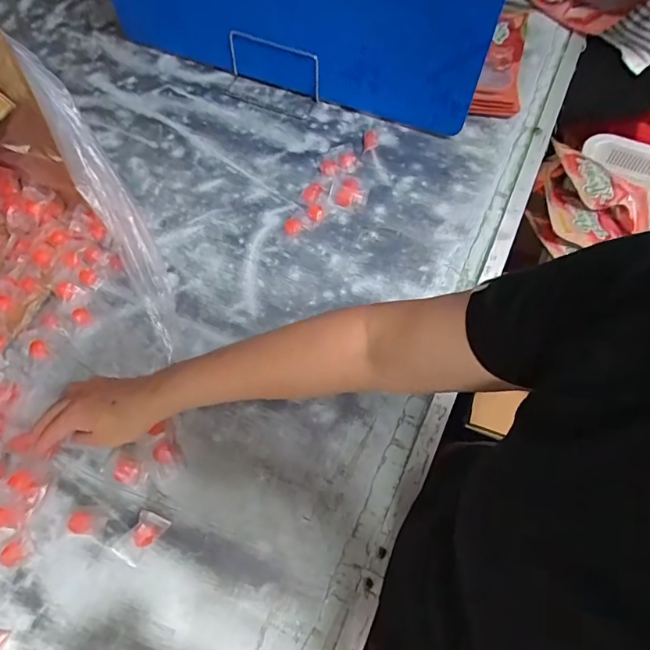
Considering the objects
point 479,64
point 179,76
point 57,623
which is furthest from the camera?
point 179,76

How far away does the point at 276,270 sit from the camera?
0.632 meters

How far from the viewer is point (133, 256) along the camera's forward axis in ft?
1.803

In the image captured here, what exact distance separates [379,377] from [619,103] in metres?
0.833

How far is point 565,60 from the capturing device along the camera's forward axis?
2.696 feet

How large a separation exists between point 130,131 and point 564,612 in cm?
78.5

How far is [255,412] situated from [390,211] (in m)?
0.335

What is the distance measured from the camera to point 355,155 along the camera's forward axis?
2.329 feet

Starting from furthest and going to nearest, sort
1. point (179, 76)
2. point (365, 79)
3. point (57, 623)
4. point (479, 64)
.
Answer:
point (179, 76) → point (365, 79) → point (479, 64) → point (57, 623)

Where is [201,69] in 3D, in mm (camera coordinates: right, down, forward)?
(-206, -429, 798)

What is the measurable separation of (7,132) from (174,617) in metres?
0.555

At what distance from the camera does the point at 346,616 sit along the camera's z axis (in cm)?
47.0

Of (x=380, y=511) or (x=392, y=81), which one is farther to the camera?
(x=392, y=81)

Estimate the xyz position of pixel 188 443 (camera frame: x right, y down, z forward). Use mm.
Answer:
(-153, 133, 534)

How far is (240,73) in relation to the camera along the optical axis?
80.4cm

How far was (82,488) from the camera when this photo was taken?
51.8cm

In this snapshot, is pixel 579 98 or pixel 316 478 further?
pixel 579 98

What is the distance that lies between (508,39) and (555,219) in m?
0.325

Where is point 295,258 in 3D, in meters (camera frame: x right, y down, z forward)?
(-0.039, -0.090, 0.641)

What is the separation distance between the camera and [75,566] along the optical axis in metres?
0.486

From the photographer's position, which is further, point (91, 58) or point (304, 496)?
point (91, 58)

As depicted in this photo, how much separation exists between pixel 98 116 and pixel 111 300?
335mm

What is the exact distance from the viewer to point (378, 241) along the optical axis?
0.653m
